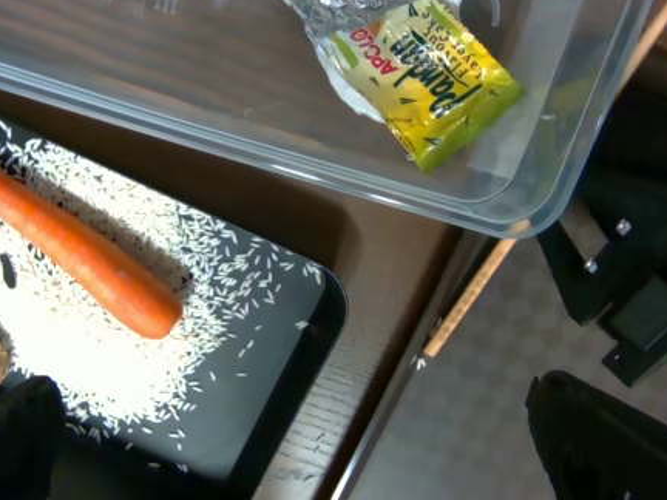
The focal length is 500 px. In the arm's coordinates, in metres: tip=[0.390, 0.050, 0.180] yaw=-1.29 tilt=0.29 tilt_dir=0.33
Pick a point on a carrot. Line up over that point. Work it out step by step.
Carrot: pixel (71, 246)
Going straight down, the gripper lands at: (300, 226)
Error right in the image ≈ -0.120 m
Error up in the image ≈ -0.009 m
Image right, in the arm's axes = (cos(yaw), sin(yaw)) = (cos(-1.29), sin(-1.29)) = (0.277, -0.961)
Image up, in the arm's axes = (-sin(yaw), cos(yaw)) = (0.961, 0.277)
Move = error right × image right + error up × image up = -0.120 × (0.277, -0.961) + (-0.009) × (0.961, 0.277) = (-0.042, 0.113) m
Target = tip + move = (0.390, 0.050) + (-0.042, 0.113) = (0.348, 0.163) m
Distance to move = √((-0.042)² + 0.113²) = 0.121 m
Lined up to begin with (within 0.02 m)? 0.121 ≥ 0.02, so no
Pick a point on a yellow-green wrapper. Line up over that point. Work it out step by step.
Yellow-green wrapper: pixel (426, 70)
Going straight down, the gripper lands at: (300, 226)
Error right in the image ≈ 0.058 m
Error up in the image ≈ 0.081 m
Image right, in the arm's axes = (cos(yaw), sin(yaw)) = (cos(-1.29), sin(-1.29)) = (0.277, -0.961)
Image up, in the arm's axes = (-sin(yaw), cos(yaw)) = (0.961, 0.277)
Move = error right × image right + error up × image up = 0.058 × (0.277, -0.961) + 0.081 × (0.961, 0.277) = (0.094, -0.033) m
Target = tip + move = (0.390, 0.050) + (0.094, -0.033) = (0.484, 0.017) m
Distance to move = √(0.094² + (-0.033)²) = 0.100 m
Lined up to begin with (within 0.02 m)? 0.100 ≥ 0.02, so no
